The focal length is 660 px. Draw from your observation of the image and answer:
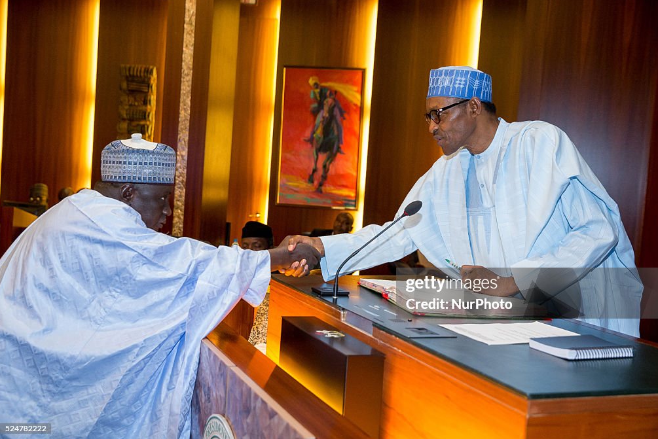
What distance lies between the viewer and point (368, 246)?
315cm

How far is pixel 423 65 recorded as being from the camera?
910 cm

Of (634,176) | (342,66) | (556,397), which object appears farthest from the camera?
(342,66)

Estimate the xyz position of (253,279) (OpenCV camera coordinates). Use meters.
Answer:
(-0.28, 0.22, 2.44)

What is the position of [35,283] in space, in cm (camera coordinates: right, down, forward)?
(-99, 22, 225)

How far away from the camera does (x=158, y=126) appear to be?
10.3 meters

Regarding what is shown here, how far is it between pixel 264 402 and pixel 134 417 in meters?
0.80

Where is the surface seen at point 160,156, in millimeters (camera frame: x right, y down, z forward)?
(-673, -253, 2642)

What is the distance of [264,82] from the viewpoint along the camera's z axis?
32.8 feet

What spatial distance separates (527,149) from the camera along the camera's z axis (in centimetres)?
274

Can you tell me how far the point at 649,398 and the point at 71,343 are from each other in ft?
5.52

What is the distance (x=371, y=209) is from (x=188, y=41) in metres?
3.46

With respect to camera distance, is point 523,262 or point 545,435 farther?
point 523,262

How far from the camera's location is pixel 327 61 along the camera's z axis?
9.67 metres

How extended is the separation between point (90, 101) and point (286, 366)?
9.28 meters

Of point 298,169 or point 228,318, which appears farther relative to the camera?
point 298,169

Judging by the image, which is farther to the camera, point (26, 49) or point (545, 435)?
point (26, 49)

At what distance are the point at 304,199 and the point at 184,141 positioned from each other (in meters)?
2.77

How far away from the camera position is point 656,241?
4.86m

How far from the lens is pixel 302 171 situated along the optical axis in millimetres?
9602

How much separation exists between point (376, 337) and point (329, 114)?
783 centimetres

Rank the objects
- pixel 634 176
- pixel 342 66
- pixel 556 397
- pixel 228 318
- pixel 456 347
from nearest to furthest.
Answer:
pixel 556 397
pixel 456 347
pixel 228 318
pixel 634 176
pixel 342 66

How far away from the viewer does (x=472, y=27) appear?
8.85m
